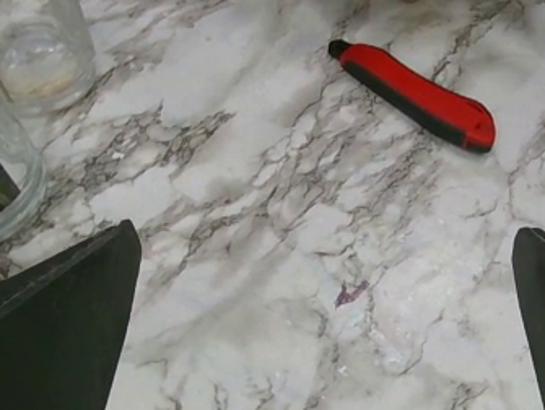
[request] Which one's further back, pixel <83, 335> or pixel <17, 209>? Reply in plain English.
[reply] Of the two, pixel <83, 335> and pixel <17, 209>, the farther is pixel <17, 209>.
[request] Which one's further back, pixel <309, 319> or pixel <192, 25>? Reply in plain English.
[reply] Of the two, pixel <309, 319> and pixel <192, 25>, the farther is pixel <192, 25>.
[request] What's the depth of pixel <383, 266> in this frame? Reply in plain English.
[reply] The estimated depth of pixel <383, 266> from the camera is 438 millimetres.
